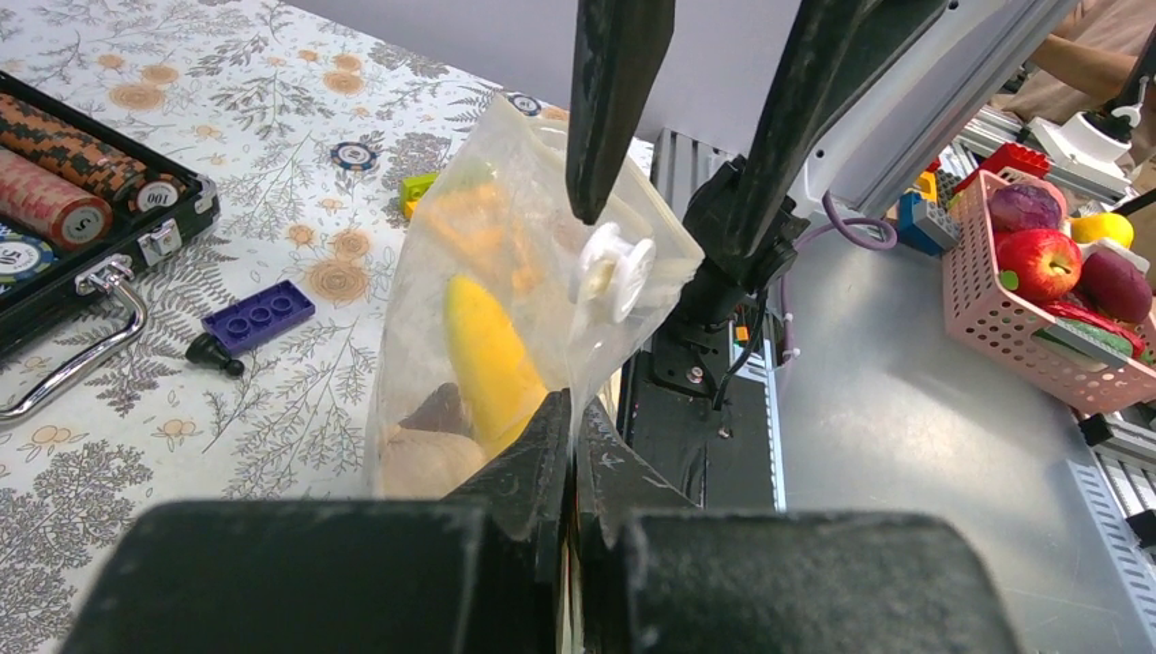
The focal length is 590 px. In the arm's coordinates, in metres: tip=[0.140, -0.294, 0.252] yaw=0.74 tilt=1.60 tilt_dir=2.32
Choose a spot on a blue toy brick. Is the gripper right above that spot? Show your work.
Blue toy brick: at (270, 312)
Where the gripper would land: (449, 646)
Offset right in the picture: about -0.156 m
Offset up in the picture: about 0.193 m
Picture right, in the arm's axes = (cos(yaw), sin(yaw)) = (cos(0.74), sin(0.74)) = (0.738, 0.674)
Picture up, in the arm's axes = (-sin(yaw), cos(yaw)) = (-0.674, 0.738)
Move = offset right * picture right + offset up * picture up = -0.156 * (0.738, 0.674) + 0.193 * (-0.674, 0.738) = (-0.245, 0.037) m
Goal = tip + move = (0.140, -0.294) + (-0.245, 0.037) = (-0.105, -0.257) m
Length of the move = sqrt((-0.245)^2 + 0.037^2) = 0.248 m
Lined up (within 0.02 m)? 0.248 >= 0.02, so no
